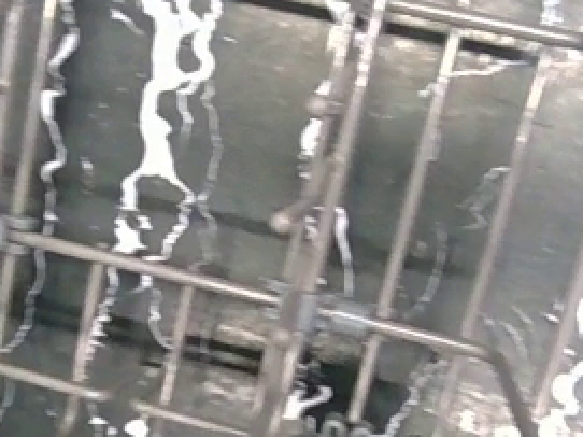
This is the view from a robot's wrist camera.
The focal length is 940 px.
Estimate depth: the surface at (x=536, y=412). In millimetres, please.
318 mm.
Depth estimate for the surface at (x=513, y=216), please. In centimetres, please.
31 cm.
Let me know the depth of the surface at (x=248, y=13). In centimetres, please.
31 cm.
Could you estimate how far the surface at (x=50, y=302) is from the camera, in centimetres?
33 cm.
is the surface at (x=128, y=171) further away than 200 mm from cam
Yep.
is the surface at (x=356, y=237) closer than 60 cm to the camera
Yep.
